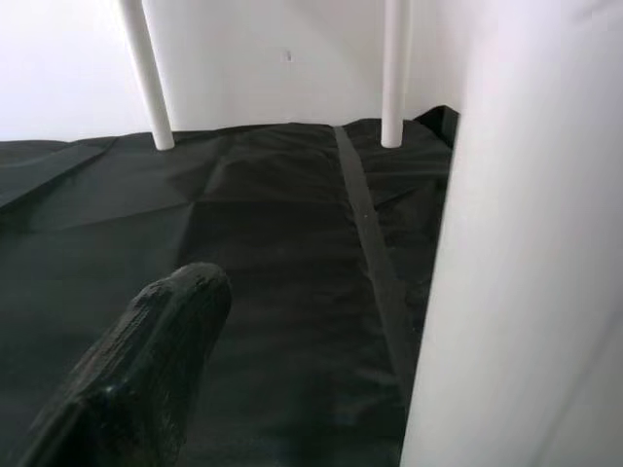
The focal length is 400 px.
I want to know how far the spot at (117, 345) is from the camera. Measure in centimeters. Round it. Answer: 6 centimeters
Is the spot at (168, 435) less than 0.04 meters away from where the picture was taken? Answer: no
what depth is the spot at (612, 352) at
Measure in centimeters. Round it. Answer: 5 centimeters
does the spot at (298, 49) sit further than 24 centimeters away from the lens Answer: yes
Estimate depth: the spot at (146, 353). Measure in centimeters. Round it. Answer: 6 centimeters
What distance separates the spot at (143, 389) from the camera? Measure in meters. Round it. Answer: 0.06 meters
